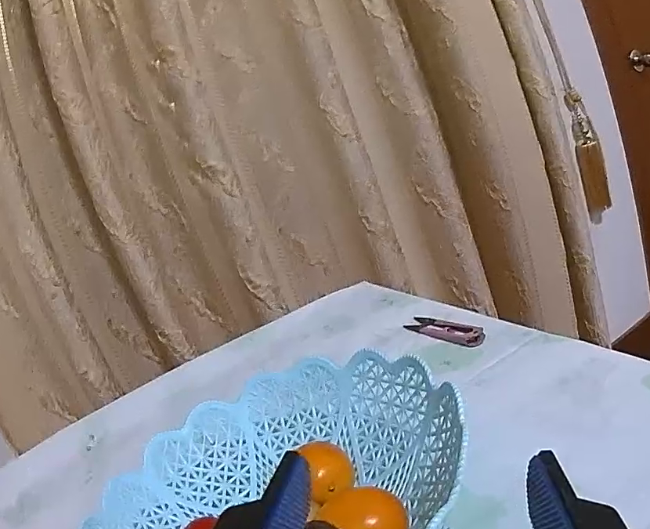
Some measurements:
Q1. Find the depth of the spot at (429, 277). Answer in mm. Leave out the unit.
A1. 889

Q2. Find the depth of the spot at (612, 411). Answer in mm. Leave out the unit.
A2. 214

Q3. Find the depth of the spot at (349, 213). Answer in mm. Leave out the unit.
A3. 835

